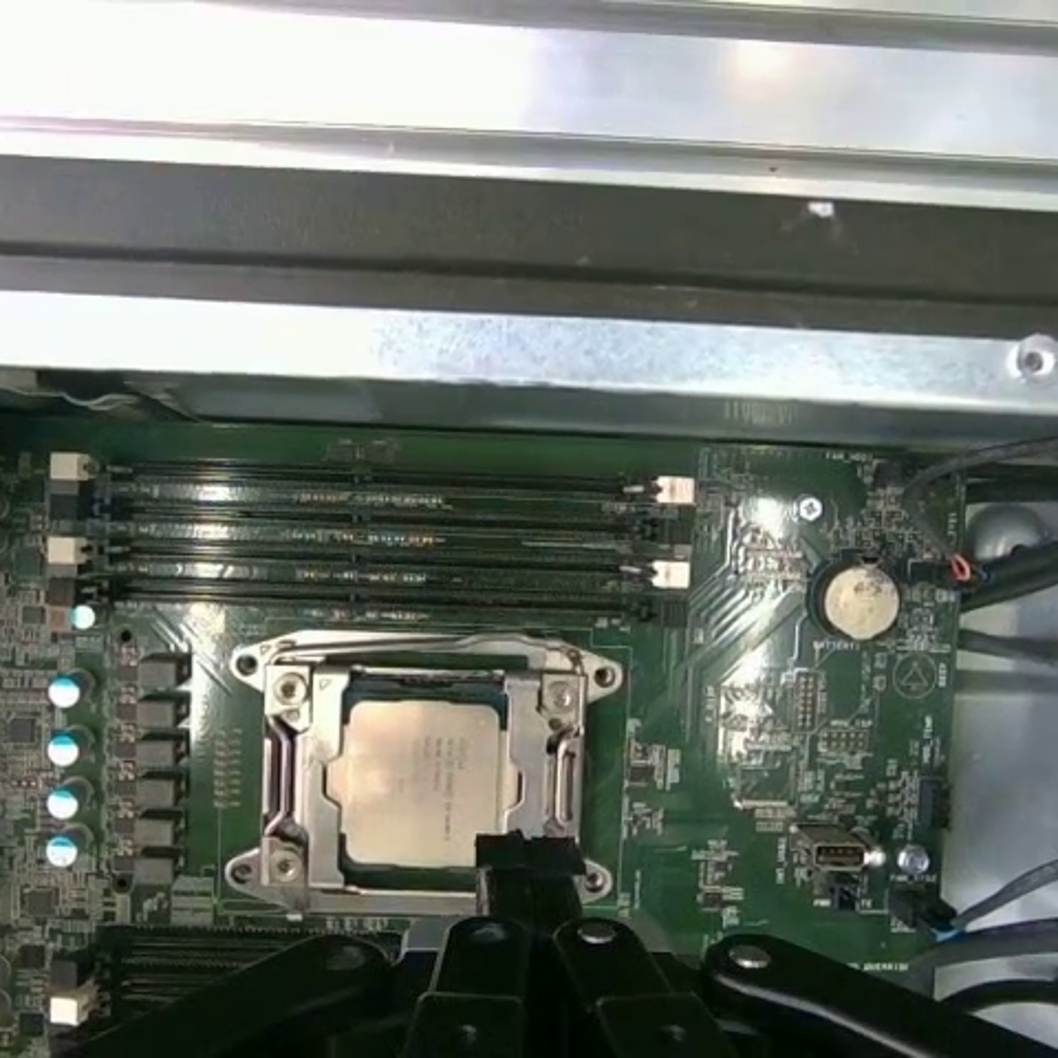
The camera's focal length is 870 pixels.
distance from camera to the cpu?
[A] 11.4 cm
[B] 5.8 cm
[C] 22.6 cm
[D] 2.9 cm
C
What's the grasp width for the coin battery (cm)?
2.4 cm.
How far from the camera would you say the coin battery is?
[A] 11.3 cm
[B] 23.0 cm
B
